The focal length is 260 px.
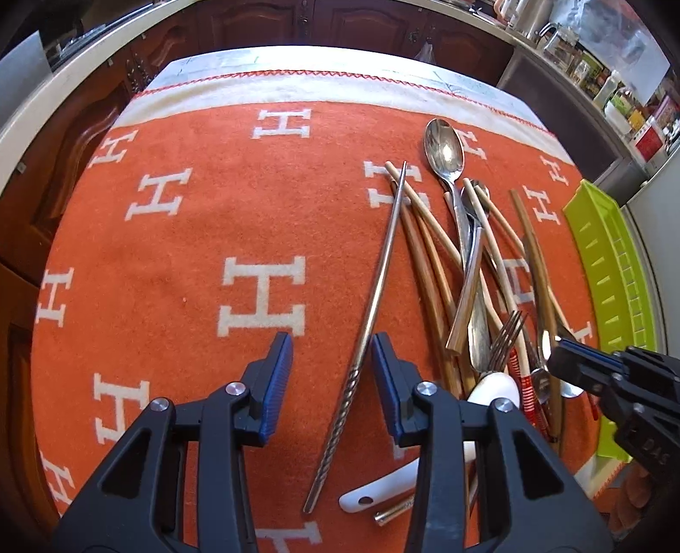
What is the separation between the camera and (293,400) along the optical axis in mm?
118

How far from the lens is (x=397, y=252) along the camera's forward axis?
0.516 feet

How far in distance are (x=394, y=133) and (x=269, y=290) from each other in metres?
0.172

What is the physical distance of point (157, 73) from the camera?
255mm

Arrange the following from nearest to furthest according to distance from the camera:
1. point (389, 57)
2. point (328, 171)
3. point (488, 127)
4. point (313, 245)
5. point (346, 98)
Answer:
1. point (313, 245)
2. point (328, 171)
3. point (346, 98)
4. point (488, 127)
5. point (389, 57)

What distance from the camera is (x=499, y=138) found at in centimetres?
24.2

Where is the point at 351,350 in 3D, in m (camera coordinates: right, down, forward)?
(0.006, 0.038, 0.132)

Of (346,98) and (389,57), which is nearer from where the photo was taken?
(346,98)

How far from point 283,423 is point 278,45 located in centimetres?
92.4

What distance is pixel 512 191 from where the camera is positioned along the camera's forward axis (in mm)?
204

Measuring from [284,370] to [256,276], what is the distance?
0.061 metres

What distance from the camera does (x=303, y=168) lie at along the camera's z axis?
0.172 metres

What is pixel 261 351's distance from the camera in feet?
0.408

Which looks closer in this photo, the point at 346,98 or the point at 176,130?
the point at 176,130

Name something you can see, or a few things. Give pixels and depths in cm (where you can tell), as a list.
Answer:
- orange cloth (167,255): 13.4 cm
- large steel spoon (443,147): 18.7 cm
- tray (614,264)
- metal chopstick (378,288): 14.3 cm
- fork (506,341): 12.9 cm

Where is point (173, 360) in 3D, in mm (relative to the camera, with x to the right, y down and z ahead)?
(-87, 45, 114)

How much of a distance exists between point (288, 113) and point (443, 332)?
21.0 centimetres

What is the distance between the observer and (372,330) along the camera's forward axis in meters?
0.135
